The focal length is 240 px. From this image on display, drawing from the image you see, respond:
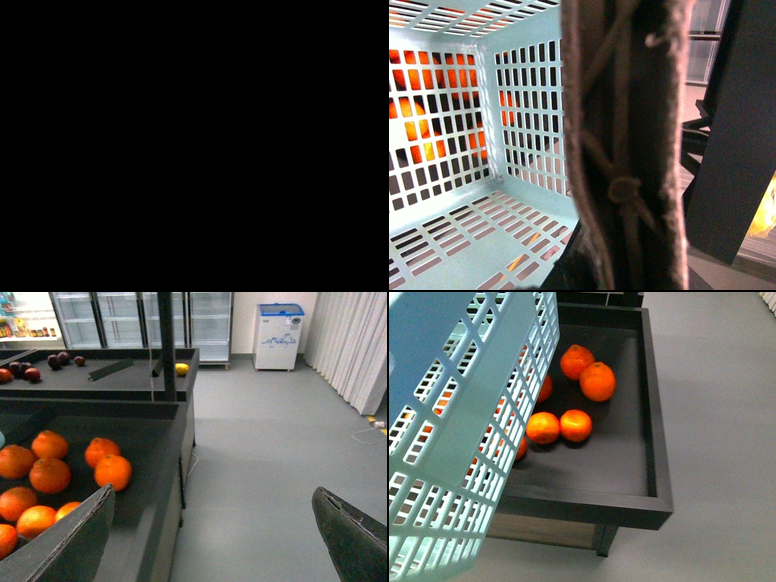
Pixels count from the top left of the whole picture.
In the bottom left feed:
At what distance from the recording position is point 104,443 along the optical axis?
688 millimetres

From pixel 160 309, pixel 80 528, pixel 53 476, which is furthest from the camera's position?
pixel 160 309

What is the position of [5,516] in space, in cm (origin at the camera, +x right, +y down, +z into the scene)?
(-41.3, 16.8, 52.4)

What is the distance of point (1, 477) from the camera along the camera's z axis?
0.682m

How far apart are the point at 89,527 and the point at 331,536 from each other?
8.5cm

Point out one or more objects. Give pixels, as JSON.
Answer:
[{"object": "chest freezer", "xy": [278, 334]}, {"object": "lemon", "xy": [182, 368]}]

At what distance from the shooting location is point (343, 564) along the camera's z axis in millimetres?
82

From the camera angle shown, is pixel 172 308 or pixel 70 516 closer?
pixel 70 516

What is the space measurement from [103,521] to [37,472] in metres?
0.628

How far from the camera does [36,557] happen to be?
2.42 inches

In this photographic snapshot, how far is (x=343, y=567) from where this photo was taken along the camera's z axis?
0.082 m

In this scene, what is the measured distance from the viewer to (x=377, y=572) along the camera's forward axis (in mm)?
69

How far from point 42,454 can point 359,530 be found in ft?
2.588

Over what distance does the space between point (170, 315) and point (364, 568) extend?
898mm

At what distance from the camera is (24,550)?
64 millimetres

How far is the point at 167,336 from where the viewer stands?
2.809 feet

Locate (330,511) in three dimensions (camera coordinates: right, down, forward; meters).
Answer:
(0.050, 0.026, 0.087)

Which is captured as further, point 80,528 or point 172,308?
point 172,308
